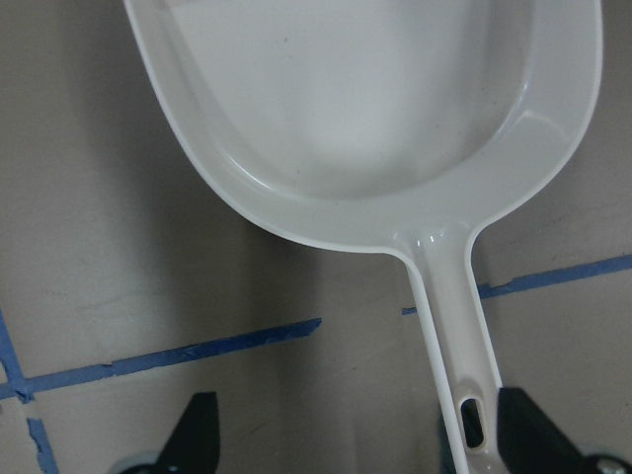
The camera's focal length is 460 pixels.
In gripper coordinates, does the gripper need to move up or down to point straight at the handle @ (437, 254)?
up

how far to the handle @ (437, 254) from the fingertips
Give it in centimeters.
approx. 9.3cm

